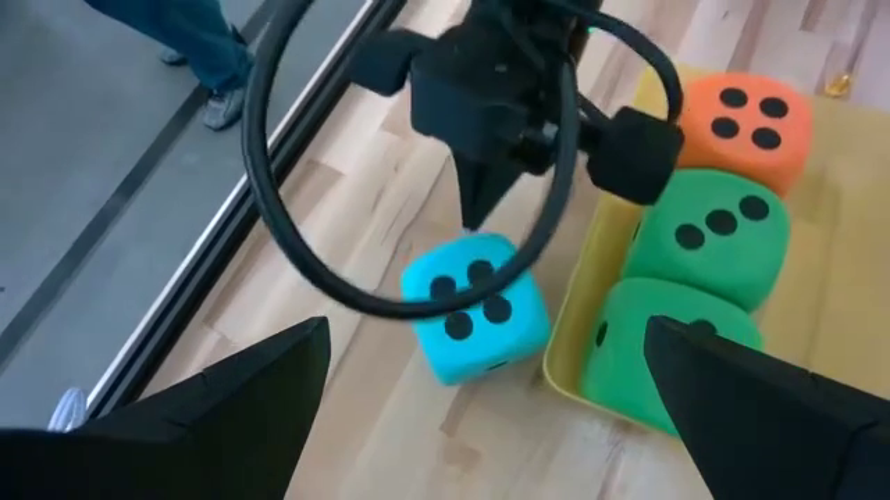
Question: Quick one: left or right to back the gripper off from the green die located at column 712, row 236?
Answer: left

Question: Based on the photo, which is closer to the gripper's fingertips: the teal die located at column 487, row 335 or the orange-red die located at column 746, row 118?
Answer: the teal die

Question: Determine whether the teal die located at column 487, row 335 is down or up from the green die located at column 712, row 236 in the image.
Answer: down

